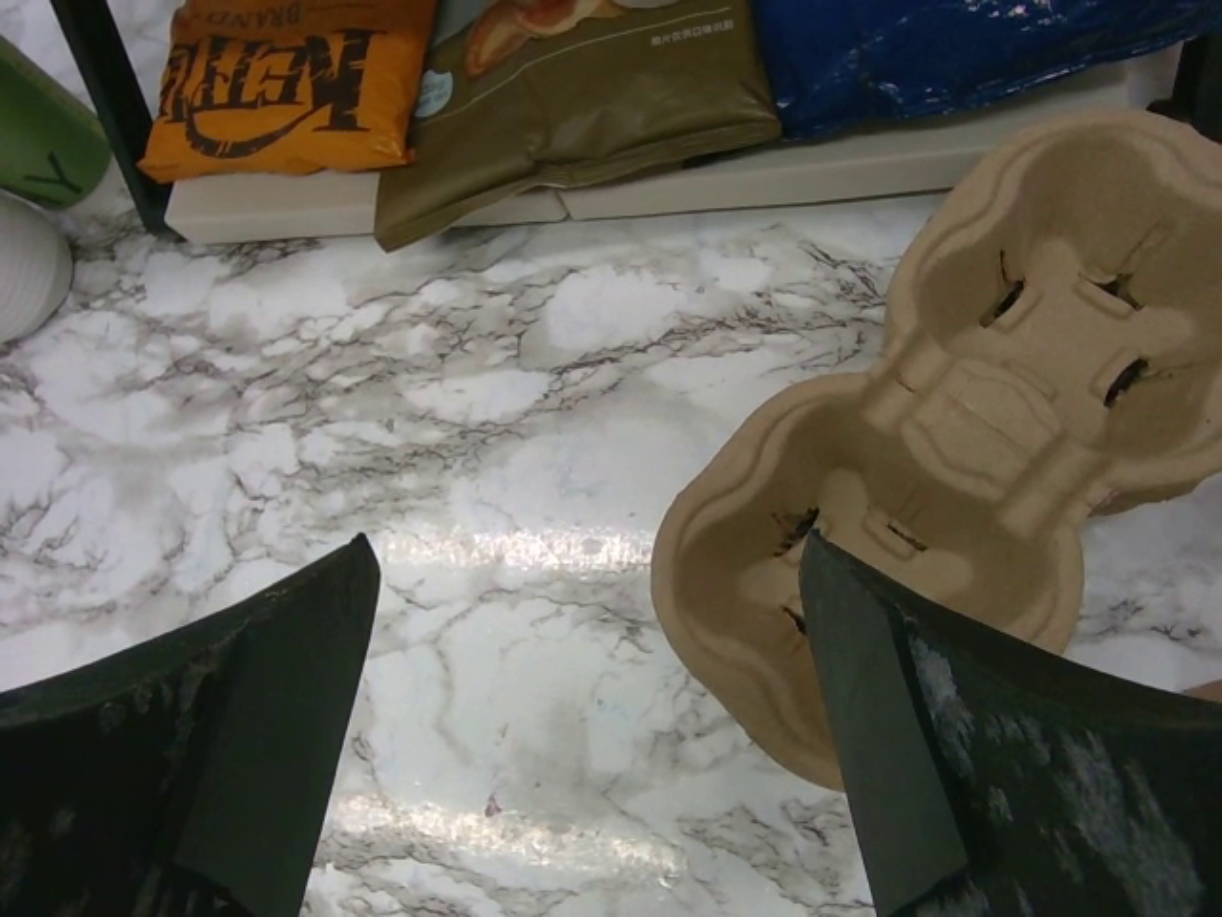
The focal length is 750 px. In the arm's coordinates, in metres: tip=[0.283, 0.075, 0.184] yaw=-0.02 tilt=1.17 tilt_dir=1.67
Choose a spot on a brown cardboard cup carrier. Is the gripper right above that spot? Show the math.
Brown cardboard cup carrier: at (936, 440)
Where the gripper would land: (671, 599)
Error right in the picture ≈ 0.079 m
Error up in the picture ≈ 0.042 m
Picture right, in the arm's axes = (cos(yaw), sin(yaw)) = (cos(-0.02), sin(-0.02)) = (1.000, -0.020)
Picture up, in the arm's axes = (-sin(yaw), cos(yaw)) = (0.020, 1.000)
Move = error right × picture right + error up × picture up = 0.079 × (1.000, -0.020) + 0.042 × (0.020, 1.000) = (0.080, 0.040) m
Goal = tip + move = (0.283, 0.075) + (0.080, 0.040) = (0.363, 0.115) m
Length of the move = √(0.080² + 0.040²) = 0.089 m
Lined up (within 0.02 m)? 0.089 ≥ 0.02, so no
